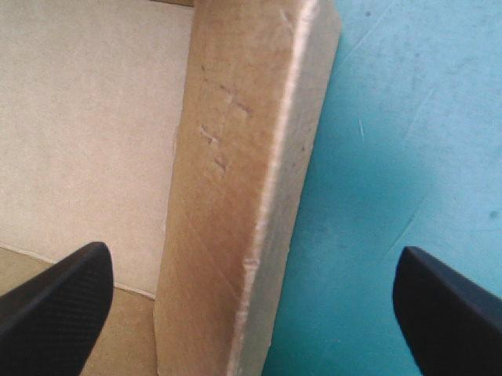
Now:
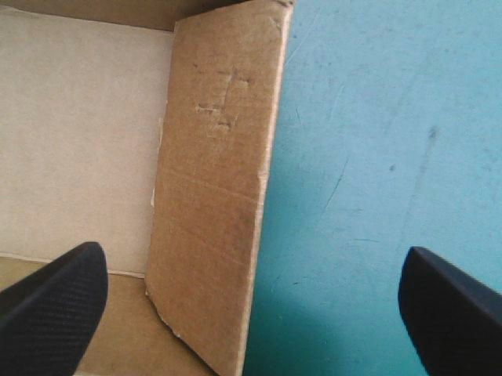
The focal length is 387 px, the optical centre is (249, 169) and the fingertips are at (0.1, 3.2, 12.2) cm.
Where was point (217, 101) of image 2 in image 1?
[216, 128]
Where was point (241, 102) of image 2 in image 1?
[236, 141]
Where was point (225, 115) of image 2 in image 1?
[221, 153]
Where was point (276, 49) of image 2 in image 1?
[283, 69]
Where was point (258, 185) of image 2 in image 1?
[242, 276]
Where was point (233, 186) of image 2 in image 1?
[219, 259]
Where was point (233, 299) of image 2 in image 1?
out of view
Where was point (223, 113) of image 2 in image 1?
[220, 148]
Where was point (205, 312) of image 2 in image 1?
out of view
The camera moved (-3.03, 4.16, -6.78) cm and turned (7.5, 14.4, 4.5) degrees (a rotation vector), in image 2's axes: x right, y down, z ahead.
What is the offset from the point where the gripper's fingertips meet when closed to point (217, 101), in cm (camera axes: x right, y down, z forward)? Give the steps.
Match in image 1: (216, 128)
Lens distortion: small
Without the rotation = (216, 128) rotated by (-7.5, -14.4, -4.5) degrees = (113, 185)
Parallax in x = 113 − 217 = -104 px
Pixels from centre = 113 − 249 = -136 px
Depth = (focal length × move right − pixels from centre × move ahead) ÷ parallax = (387 × (-3.03) − (-136) × (-6.78)) ÷ (-104) = (-1172.61 − 922.08) ÷ (-104) = -2094.69 ÷ (-104) = 20.1 cm
Right of the camera = (x − centre x) × depth ÷ focal length = (217 − 249) × 20.1 ÷ 387 = -1.7 cm
Down from the camera = (y − centre y) × depth ÷ focal length = (101 − 169) × 20.1 ÷ 387 = -3.5 cm
From the fingertips = (right, down, depth) − fingertips = (-1.7, -3.5, 20.1) − (0.1, 3.2, 12.2) = (-1.8, -6.7, 7.9) cm
Is that point where the fingertips would close? no
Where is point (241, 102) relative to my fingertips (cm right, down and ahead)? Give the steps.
Match in image 1: (236, 141)
Lens distortion: small
Without the rotation = (236, 141) rotated by (-7.5, -14.4, -4.5) degrees = (135, 197)
Parallax in x = 135 − 241 = -106 px
Pixels from centre = 135 − 249 = -114 px
Depth = (focal length × move right − pixels from centre × move ahead) ÷ parallax = (387 × (-3.03) − (-114) × (-6.78)) ÷ (-106) = (-1172.61 − 772.92) ÷ (-106) = -1945.53 ÷ (-106) = 18.4 cm
Right of the camera = (x − centre x) × depth ÷ focal length = (241 − 249) × 18.4 ÷ 387 = -0.4 cm
Down from the camera = (y − centre y) × depth ÷ focal length = (102 − 169) × 18.4 ÷ 387 = -3.2 cm
From the fingertips = (right, down, depth) − fingertips = (-0.4, -3.2, 18.4) − (0.1, 3.2, 12.2) = (-0.5, -6.4, 6.2) cm
Is that point where the fingertips would close? no
